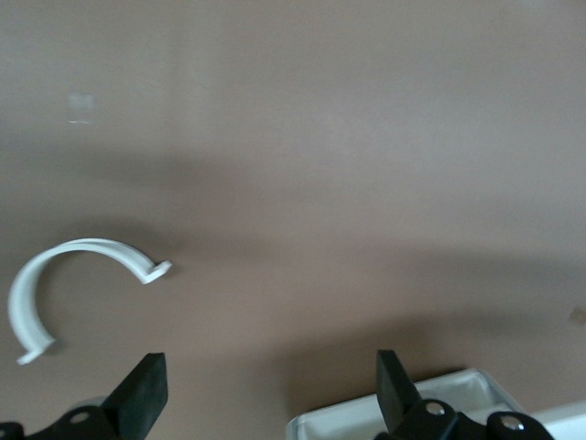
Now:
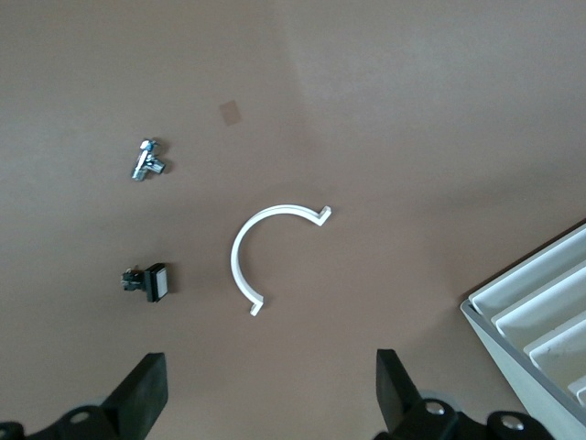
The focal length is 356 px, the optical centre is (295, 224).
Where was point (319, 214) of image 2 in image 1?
[151, 269]
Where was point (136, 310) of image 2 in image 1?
out of view
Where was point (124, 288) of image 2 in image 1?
out of view
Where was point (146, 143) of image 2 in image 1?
out of view
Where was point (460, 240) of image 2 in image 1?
[311, 350]
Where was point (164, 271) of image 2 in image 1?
out of view
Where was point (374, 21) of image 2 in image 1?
[293, 74]
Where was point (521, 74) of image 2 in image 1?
[433, 198]
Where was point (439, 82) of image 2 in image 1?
[345, 171]
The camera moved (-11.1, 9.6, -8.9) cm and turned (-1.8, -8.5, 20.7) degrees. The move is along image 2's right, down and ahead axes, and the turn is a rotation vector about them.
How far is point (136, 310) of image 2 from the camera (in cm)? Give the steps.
Same point in image 1: out of view, so can't triangulate
Estimated depth ≈ 54.7 cm
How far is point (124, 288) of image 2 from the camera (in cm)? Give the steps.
Same point in image 1: out of view, so can't triangulate
Estimated depth ≈ 52.3 cm
